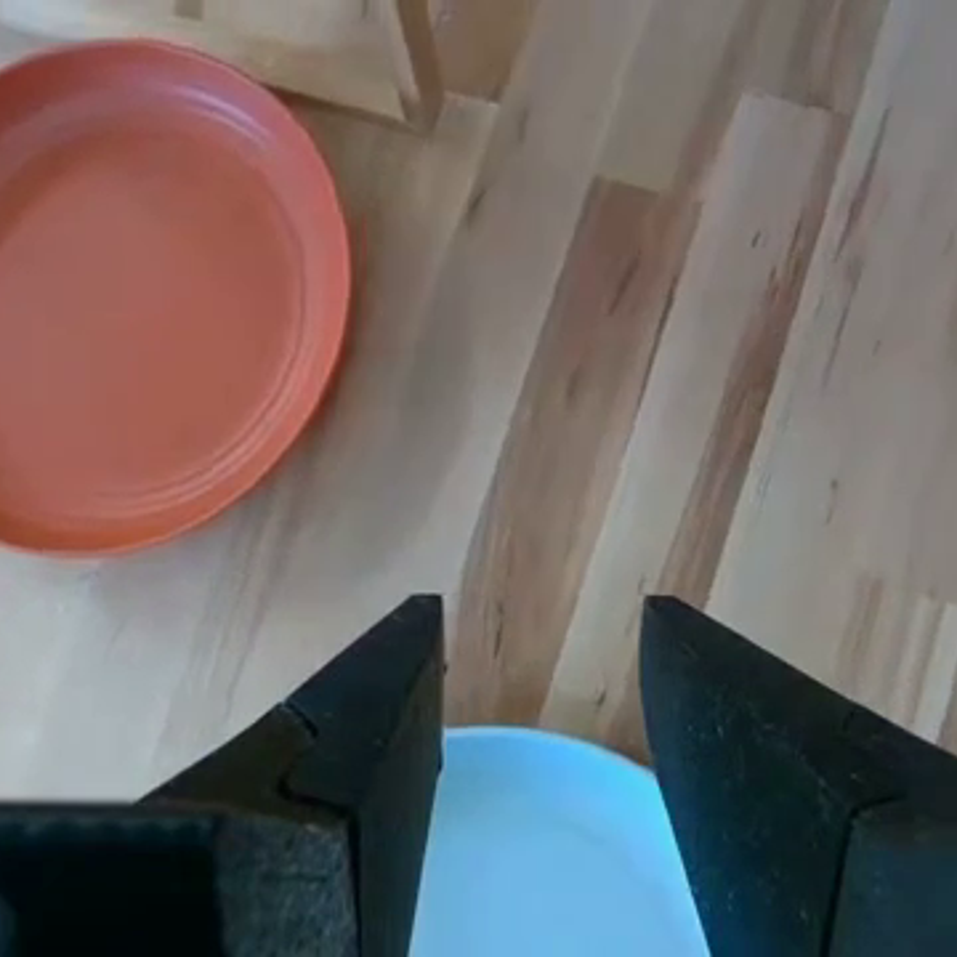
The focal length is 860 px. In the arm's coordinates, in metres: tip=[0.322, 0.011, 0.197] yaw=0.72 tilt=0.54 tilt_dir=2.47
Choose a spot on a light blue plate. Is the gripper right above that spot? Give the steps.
Light blue plate: pixel (554, 878)
Going straight down, the gripper lands at: (568, 638)
Error right in the image ≈ -0.007 m
Error up in the image ≈ -0.083 m
Image right, in the arm's axes = (cos(yaw), sin(yaw)) = (cos(0.72), sin(0.72)) = (0.752, 0.659)
Image up, in the arm's axes = (-sin(yaw), cos(yaw)) = (-0.659, 0.752)
Move = error right × image right + error up × image up = -0.007 × (0.752, 0.659) + (-0.083) × (-0.659, 0.752) = (0.049, -0.067) m
New position = tip + move = (0.322, 0.011) + (0.049, -0.067) = (0.371, -0.056) m
Length of the move = √(0.049² + (-0.067)²) = 0.083 m
Lined up (within 0.02 m)? 0.083 ≥ 0.02, so no
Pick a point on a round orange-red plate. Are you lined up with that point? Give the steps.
Round orange-red plate: pixel (99, 283)
Going straight down, the gripper lands at: (568, 638)
Error right in the image ≈ -0.181 m
Error up in the image ≈ 0.140 m
Image right, in the arm's axes = (cos(yaw), sin(yaw)) = (cos(0.72), sin(0.72)) = (0.752, 0.659)
Image up, in the arm's axes = (-sin(yaw), cos(yaw)) = (-0.659, 0.752)
Move = error right × image right + error up × image up = -0.181 × (0.752, 0.659) + 0.140 × (-0.659, 0.752) = (-0.228, -0.014) m
New position = tip + move = (0.322, 0.011) + (-0.228, -0.014) = (0.094, -0.003) m
Length of the move = √((-0.228)² + (-0.014)²) = 0.228 m
Lined up (within 0.02 m)? 0.228 ≥ 0.02, so no
